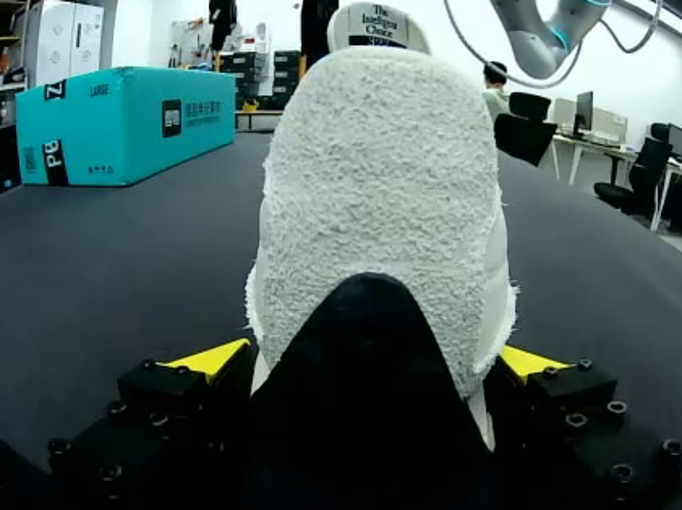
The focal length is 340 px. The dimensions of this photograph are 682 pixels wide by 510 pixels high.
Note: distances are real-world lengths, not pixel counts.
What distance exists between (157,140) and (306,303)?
473mm

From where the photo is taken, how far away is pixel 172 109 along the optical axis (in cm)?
44.9

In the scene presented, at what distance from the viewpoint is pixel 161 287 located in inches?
7.49

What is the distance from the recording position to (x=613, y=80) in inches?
96.29

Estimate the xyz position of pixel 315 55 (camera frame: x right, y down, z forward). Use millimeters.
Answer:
(-202, -1360, 2067)

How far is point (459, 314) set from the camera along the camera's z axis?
0.234ft

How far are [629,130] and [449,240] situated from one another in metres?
4.339

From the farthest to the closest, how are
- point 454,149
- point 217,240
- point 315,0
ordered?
point 315,0
point 217,240
point 454,149

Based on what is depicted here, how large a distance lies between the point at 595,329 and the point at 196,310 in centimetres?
22.9

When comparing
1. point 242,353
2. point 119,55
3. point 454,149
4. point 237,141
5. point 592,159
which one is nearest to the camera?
point 454,149

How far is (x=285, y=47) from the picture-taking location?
107.95 inches

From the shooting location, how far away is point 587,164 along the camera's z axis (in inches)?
107.64

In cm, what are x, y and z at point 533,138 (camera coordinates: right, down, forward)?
(115.9, -68.5, 173.9)

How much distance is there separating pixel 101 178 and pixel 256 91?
2.586 meters

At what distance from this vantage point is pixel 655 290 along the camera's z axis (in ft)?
0.619

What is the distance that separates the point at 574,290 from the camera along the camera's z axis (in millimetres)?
200

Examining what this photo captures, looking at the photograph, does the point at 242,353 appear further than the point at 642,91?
No

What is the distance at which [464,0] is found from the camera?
7.798 ft

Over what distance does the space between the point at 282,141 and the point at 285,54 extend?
9.192ft

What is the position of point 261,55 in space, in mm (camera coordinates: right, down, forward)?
(-717, -1679, 2521)

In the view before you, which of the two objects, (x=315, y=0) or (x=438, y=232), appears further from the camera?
(x=315, y=0)

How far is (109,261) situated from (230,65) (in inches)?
111.86

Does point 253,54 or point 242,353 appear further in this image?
point 253,54
